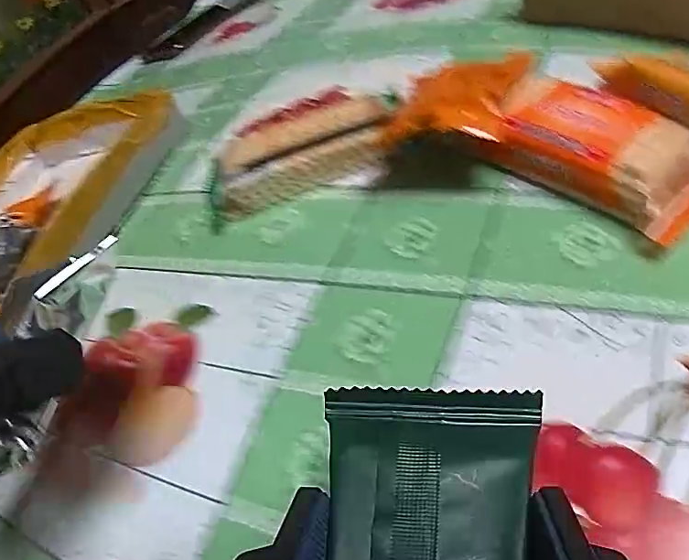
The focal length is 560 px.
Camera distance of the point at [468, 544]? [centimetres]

Maybe 9.9 cm.

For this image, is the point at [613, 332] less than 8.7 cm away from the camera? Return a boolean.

false

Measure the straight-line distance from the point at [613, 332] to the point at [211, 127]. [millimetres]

Around 301 mm.

